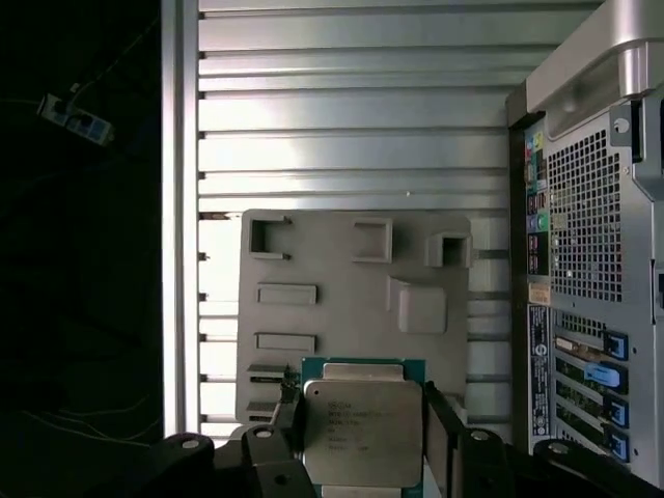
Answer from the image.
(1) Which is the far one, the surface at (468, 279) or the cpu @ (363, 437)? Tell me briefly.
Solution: Farther: the surface at (468, 279)
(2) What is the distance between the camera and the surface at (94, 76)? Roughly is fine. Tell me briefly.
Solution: Roughly 122 cm.
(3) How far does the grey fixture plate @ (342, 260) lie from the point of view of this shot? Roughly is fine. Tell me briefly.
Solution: About 39 cm.
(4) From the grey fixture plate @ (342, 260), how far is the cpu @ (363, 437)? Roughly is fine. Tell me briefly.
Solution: Roughly 25 cm.
